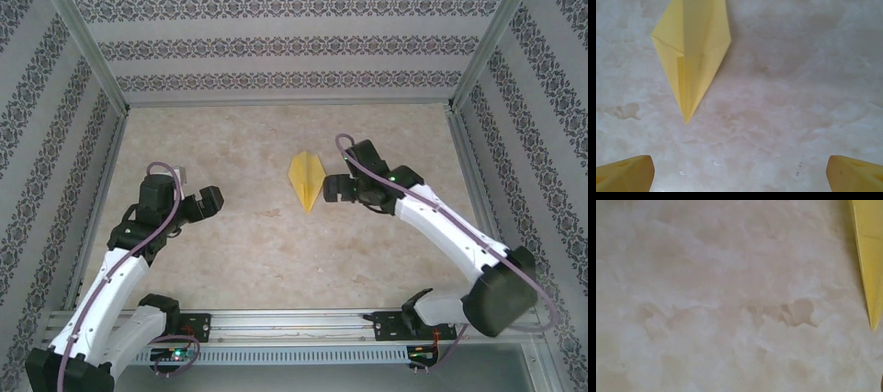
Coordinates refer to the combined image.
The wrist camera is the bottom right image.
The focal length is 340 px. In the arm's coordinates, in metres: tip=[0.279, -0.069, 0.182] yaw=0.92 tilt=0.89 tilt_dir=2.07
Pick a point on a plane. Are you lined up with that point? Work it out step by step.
Plane: pixel (880, 222)
Where the gripper would land if lowered vertically: (606, 364)
Gap right in the image ≈ 0.265 m
Gap up in the image ≈ 0.144 m
Image right, in the arm's axes = (cos(yaw), sin(yaw)) = (cos(0.92), sin(0.92)) = (0.606, 0.796)
Image up, in the arm's axes = (-sin(yaw), cos(yaw)) = (-0.796, 0.606)
Move = gap right * image right + gap up * image up = 0.265 * (0.606, 0.796) + 0.144 * (-0.796, 0.606) = (0.046, 0.298) m
Target = tip + move = (0.279, -0.069) + (0.046, 0.298) = (0.325, 0.229) m
Length of the move = sqrt(0.046^2 + 0.298^2) = 0.302 m
Lined up (within 0.02 m)? 0.302 >= 0.02, so no
